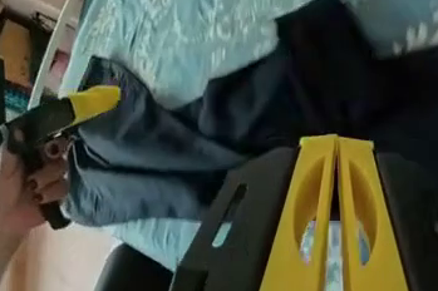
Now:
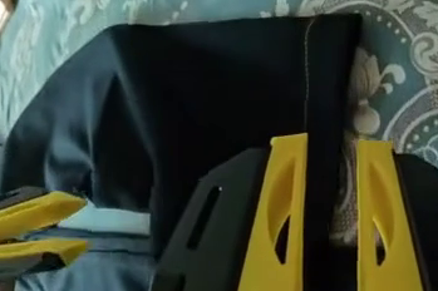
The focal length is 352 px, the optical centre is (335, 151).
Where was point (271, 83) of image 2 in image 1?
[410, 75]
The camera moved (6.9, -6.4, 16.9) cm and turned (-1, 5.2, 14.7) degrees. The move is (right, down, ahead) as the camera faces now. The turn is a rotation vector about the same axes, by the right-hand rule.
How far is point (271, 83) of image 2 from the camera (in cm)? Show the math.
In image 1: (410, 75)
Lens distortion: small
Without the rotation = (410, 75) rotated by (1, -5.2, -14.7) degrees = (356, 57)
Shift in x = 356 − 271 = 85 px
Pixels from centre = 356 − 335 = 21 px
Depth = (focal length × move right − pixels from centre × move ahead) ÷ shift = (352 × 6.9 − 21 × 16.9) ÷ 85 = (2428.8 − 354.9) ÷ 85 = 2073.9 ÷ 85 = 24.4 cm
